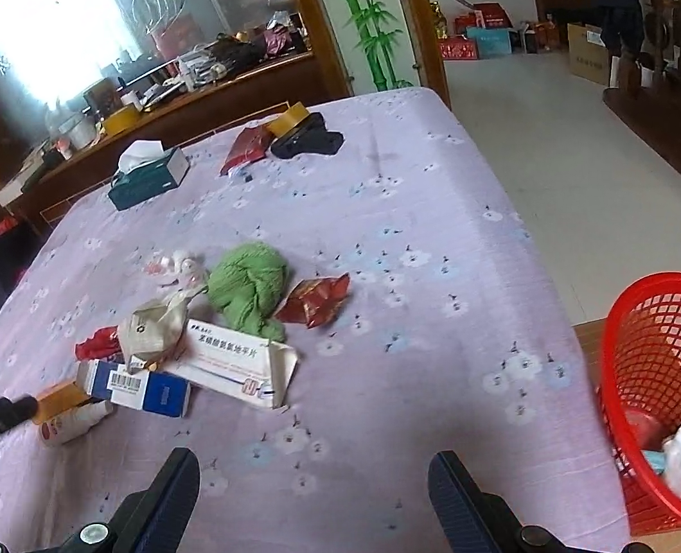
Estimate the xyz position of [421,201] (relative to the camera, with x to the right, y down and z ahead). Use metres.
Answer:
(0.089, -0.085, 0.429)

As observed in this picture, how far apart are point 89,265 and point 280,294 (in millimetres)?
419

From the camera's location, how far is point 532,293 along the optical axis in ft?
0.980

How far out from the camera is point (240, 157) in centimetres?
63.1

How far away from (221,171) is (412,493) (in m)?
0.581

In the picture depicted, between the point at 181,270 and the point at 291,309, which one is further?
the point at 181,270

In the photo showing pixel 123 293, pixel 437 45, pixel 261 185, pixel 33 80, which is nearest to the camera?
pixel 123 293

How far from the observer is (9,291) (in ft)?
3.374

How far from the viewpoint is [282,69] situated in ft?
2.898

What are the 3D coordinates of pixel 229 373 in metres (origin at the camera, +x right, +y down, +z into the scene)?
(-0.087, 0.075, 0.295)

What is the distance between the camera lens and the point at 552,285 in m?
0.304

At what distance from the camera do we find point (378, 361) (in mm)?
294

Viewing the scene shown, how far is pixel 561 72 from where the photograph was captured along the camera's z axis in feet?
9.163

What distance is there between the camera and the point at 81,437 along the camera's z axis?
0.313m

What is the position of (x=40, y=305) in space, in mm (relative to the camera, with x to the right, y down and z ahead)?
(-516, 25, 540)

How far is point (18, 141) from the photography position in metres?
1.096

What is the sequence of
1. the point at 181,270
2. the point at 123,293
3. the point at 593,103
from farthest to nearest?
the point at 593,103 → the point at 123,293 → the point at 181,270

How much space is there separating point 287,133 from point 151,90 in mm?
701

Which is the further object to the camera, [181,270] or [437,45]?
[437,45]

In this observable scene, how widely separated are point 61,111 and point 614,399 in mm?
1542

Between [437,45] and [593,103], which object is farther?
[593,103]

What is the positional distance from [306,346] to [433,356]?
0.106 metres

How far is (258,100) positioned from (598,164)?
175.2 cm
